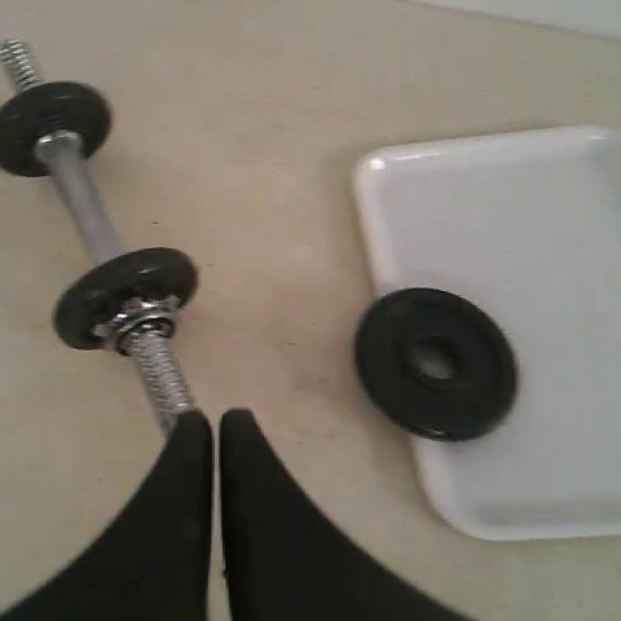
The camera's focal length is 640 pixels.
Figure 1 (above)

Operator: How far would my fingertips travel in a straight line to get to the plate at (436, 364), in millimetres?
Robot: Around 289 mm.
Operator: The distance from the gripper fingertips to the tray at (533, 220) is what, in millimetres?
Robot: Around 394 mm.
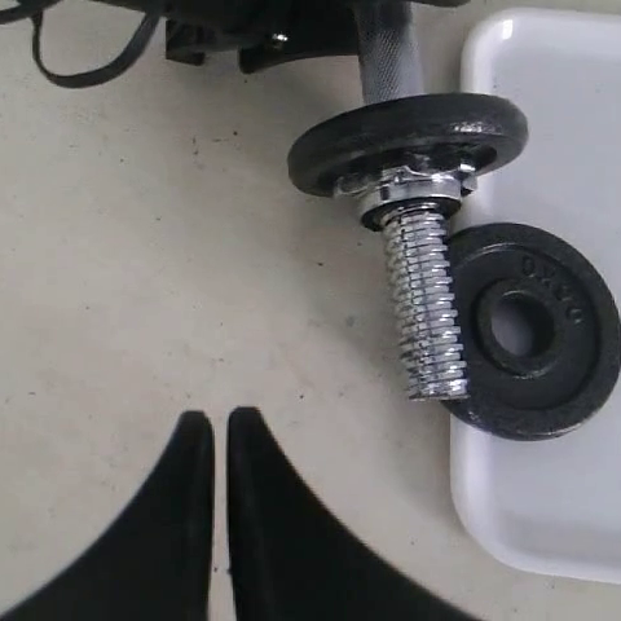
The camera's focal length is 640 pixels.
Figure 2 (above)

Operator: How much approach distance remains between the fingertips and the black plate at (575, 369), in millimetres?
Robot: Around 136 mm.
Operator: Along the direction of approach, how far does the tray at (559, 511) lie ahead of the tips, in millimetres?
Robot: Around 118 mm.
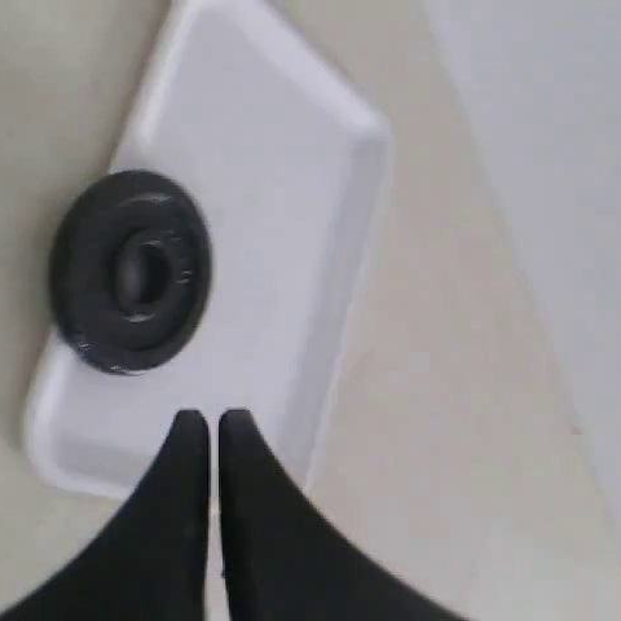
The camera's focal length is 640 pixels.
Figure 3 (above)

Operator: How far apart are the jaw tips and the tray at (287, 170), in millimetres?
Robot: Around 290 mm.
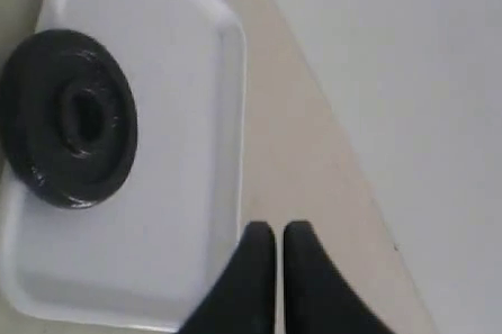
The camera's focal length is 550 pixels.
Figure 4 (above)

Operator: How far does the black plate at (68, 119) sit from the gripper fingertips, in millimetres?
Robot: Around 189 mm.
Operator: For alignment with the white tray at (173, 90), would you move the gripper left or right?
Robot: Left.
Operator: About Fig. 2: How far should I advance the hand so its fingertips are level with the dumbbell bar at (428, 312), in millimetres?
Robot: Around 106 mm.
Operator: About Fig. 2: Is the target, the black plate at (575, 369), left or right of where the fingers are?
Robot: Right.
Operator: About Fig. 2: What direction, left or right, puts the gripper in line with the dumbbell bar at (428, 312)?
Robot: Right.
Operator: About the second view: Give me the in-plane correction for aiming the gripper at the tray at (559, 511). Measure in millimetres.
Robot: Right 145 mm, down 113 mm.
